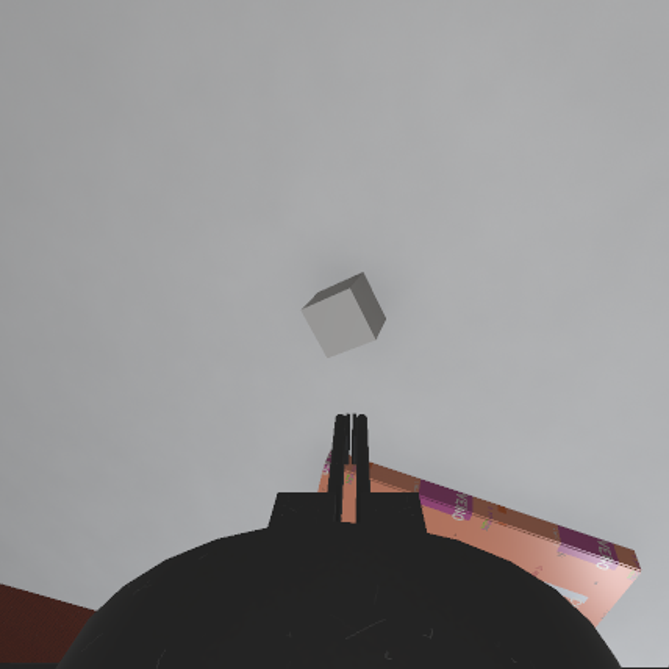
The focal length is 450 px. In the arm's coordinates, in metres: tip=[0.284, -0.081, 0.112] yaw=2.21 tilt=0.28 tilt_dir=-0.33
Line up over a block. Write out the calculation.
Block: at (344, 316)
Spot straight below the gripper: (400, 312)
Error right in the image ≈ -0.025 m
Error up in the image ≈ 0.006 m
Image right, in the arm's axes = (cos(yaw), sin(yaw)) = (cos(2.21), sin(2.21)) = (-0.597, 0.803)
Image up, in the arm's axes = (-sin(yaw), cos(yaw)) = (-0.803, -0.597)
Move = error right × image right + error up × image up = -0.025 × (-0.597, 0.803) + 0.006 × (-0.803, -0.597) = (0.010, -0.024) m
Goal = tip + move = (0.284, -0.081) + (0.010, -0.024) = (0.294, -0.105) m
Distance to move = √(0.010² + (-0.024)²) = 0.026 m
Lined up already (within 0.02 m)? 0.026 ≥ 0.02, so no
